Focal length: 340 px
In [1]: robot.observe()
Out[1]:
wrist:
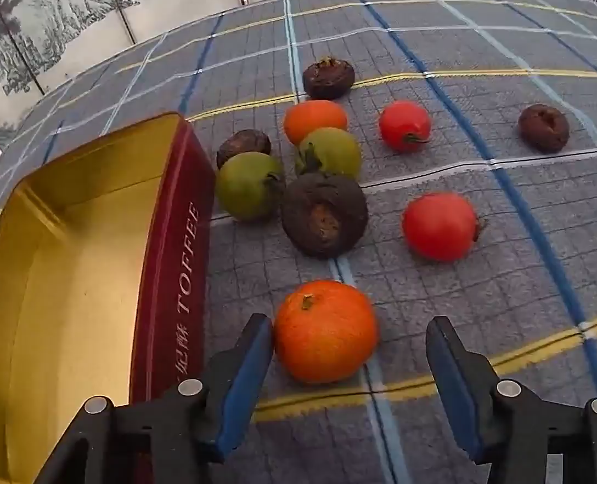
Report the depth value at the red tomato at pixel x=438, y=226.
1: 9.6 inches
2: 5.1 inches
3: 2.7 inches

2: 5.1 inches

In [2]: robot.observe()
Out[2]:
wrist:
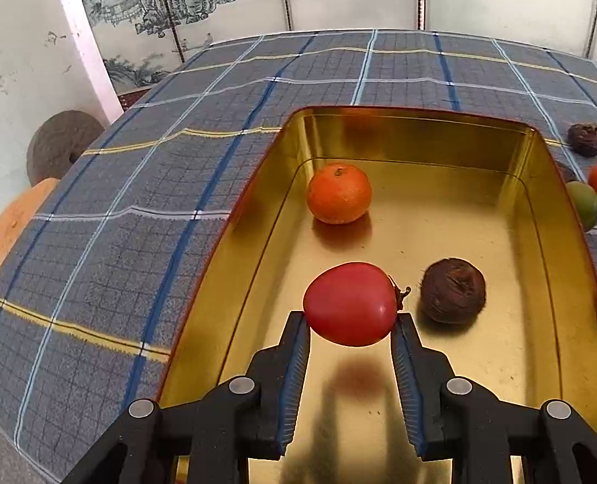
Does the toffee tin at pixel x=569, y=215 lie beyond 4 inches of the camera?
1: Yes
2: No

1: Yes

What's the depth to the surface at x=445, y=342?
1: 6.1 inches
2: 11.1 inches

1: 6.1 inches

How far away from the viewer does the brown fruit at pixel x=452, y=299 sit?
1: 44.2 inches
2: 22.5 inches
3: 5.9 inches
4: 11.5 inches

3: 5.9 inches

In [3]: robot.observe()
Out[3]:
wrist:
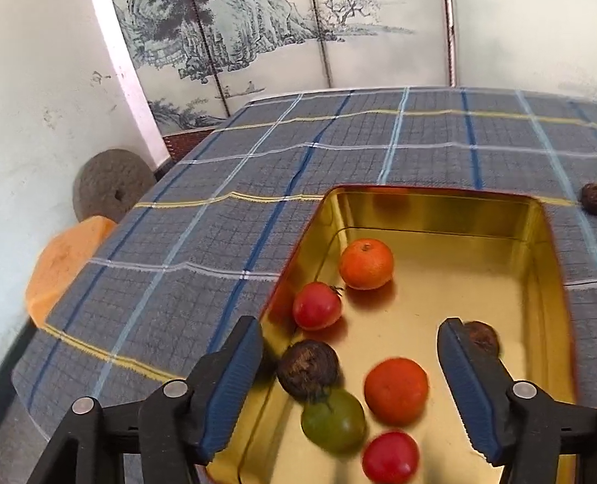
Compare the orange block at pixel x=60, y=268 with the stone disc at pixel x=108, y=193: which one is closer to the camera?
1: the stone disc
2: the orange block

2: the orange block

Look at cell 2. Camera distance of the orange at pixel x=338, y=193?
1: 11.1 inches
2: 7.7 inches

2: 7.7 inches

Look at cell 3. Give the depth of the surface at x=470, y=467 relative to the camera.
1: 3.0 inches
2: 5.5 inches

2: 5.5 inches

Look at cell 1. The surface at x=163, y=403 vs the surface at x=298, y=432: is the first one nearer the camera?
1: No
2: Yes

2: Yes

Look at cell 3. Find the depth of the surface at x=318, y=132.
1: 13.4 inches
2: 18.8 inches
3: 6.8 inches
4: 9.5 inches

2: 18.8 inches

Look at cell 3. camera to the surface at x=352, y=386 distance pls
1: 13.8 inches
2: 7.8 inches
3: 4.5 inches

2: 7.8 inches

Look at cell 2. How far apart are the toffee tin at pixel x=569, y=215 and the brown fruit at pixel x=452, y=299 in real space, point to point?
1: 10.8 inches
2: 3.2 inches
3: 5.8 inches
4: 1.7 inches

2: 3.2 inches

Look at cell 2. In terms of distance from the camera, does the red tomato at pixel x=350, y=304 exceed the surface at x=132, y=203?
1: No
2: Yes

1: No

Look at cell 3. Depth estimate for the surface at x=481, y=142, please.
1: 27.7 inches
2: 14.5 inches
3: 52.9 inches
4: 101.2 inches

2: 14.5 inches

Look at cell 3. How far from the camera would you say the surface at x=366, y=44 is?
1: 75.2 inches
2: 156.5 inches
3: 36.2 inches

3: 36.2 inches

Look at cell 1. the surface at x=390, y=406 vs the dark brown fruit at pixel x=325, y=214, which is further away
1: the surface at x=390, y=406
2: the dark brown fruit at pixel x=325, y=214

2: the dark brown fruit at pixel x=325, y=214

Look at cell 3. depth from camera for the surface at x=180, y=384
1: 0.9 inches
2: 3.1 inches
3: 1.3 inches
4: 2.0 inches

2: 3.1 inches

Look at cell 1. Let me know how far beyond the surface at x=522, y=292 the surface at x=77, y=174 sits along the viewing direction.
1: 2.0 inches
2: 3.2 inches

2: 3.2 inches

